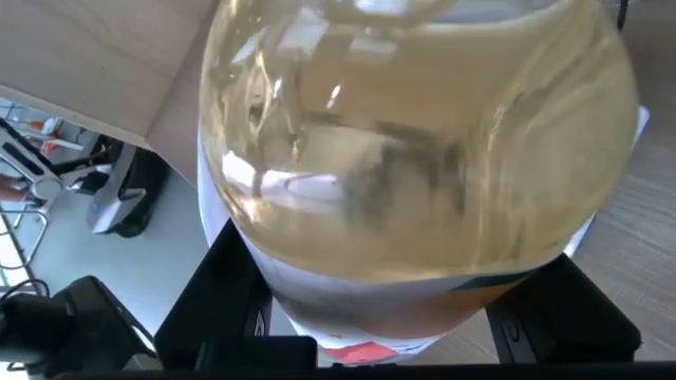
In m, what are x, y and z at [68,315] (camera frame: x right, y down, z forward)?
(-0.379, 0.181, 0.478)

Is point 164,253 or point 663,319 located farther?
point 164,253

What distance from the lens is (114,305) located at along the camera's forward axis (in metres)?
0.50

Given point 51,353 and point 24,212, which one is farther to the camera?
point 24,212

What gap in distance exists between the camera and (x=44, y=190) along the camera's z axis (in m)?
1.53

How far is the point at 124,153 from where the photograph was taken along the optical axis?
1.64 metres

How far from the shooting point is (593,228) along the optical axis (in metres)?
0.27

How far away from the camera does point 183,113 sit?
1.992 ft

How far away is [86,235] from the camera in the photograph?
7.103 feet

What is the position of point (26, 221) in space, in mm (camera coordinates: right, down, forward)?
(-2454, 270, 2686)

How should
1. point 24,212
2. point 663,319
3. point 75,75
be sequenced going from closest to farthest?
point 663,319 < point 75,75 < point 24,212

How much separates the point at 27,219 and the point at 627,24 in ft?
11.95

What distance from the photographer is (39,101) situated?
52.0cm

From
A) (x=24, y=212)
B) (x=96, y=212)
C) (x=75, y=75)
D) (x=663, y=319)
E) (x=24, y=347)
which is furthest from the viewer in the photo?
(x=24, y=212)

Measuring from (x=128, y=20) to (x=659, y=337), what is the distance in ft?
2.43

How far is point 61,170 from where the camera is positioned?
160.2cm

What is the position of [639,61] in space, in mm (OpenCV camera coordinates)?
(247, -102, 277)

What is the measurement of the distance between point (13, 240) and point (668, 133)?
365.6 cm

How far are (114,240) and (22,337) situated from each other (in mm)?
1810

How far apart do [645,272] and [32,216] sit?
11.659ft

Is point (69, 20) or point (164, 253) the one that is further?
point (164, 253)

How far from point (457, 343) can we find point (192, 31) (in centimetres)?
64.6

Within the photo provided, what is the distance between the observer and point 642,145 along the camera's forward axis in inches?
10.33
